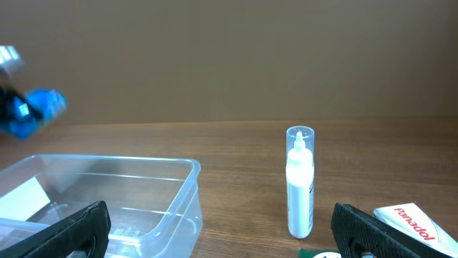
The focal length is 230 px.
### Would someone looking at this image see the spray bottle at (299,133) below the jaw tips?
No

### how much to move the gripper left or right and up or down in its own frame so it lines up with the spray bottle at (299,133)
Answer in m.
0.077 m right; 0.038 m down

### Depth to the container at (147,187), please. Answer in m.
Roughly 0.344 m

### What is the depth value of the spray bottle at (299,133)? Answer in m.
Roughly 0.249 m

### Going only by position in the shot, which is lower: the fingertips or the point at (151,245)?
The point at (151,245)

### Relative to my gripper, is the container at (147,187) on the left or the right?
Left

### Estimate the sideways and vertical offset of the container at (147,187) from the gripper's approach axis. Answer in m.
0.120 m left; 0.152 m down

